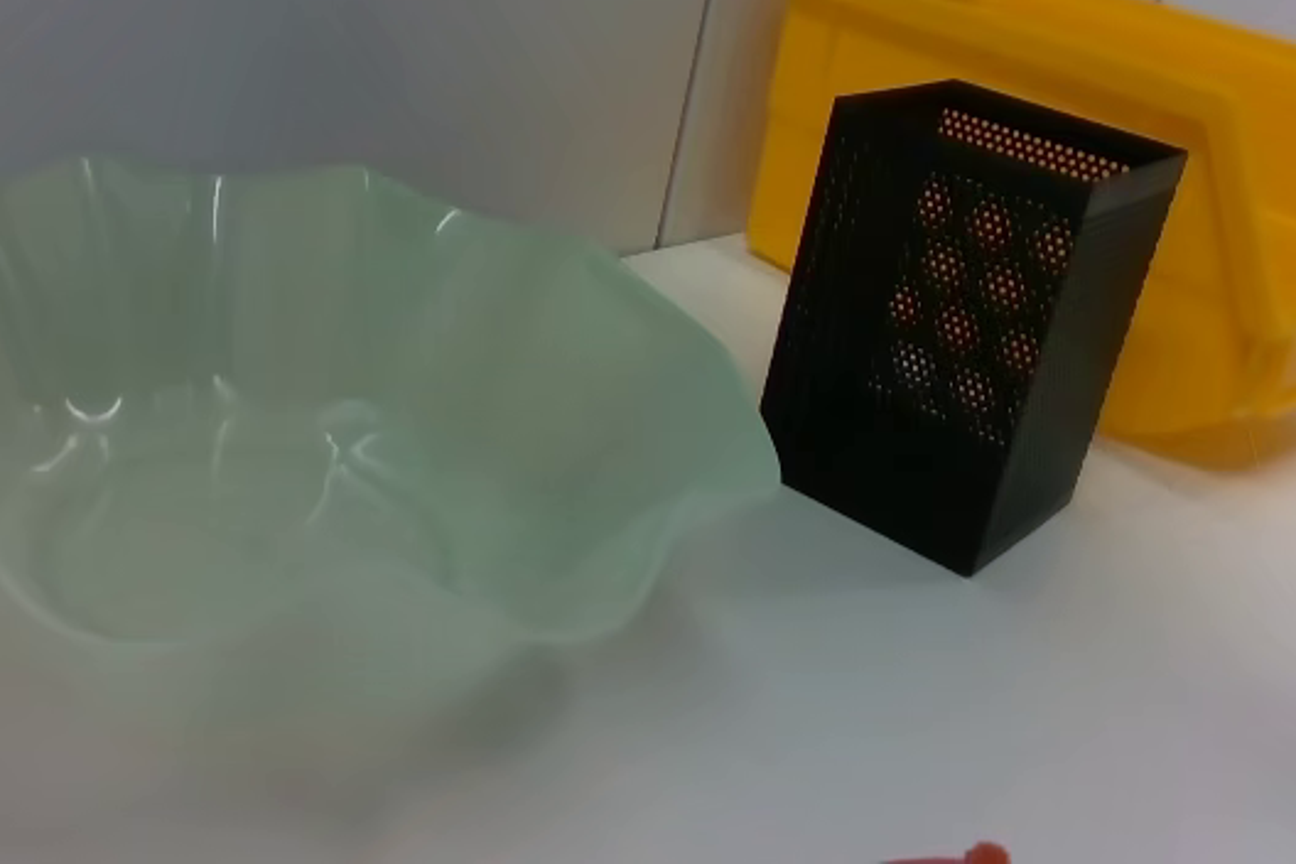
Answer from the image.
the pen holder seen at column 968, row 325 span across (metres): 0.093
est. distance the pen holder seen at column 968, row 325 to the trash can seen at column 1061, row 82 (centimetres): 13.3
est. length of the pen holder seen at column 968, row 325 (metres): 0.132
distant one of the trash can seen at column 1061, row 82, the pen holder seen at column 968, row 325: trash can
